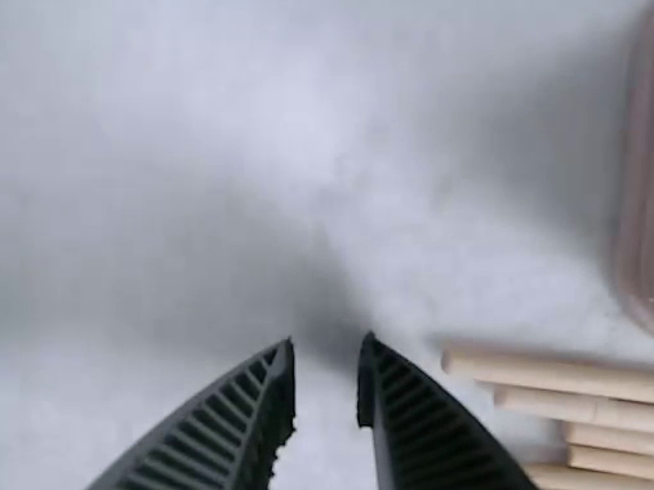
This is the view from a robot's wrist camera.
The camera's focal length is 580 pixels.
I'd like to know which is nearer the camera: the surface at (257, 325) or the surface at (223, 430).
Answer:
The surface at (223, 430)
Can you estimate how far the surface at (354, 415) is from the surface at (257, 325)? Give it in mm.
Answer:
Roughly 31 millimetres
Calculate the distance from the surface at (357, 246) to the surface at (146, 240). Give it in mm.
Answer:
Roughly 46 millimetres
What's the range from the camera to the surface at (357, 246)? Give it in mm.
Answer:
Roughly 125 millimetres
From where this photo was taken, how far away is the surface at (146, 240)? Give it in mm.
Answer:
Roughly 127 millimetres
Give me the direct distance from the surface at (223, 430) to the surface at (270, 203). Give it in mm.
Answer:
Roughly 49 millimetres
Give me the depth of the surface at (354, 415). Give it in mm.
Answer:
Roughly 134 millimetres
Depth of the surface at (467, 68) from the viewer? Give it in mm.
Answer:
Roughly 117 millimetres
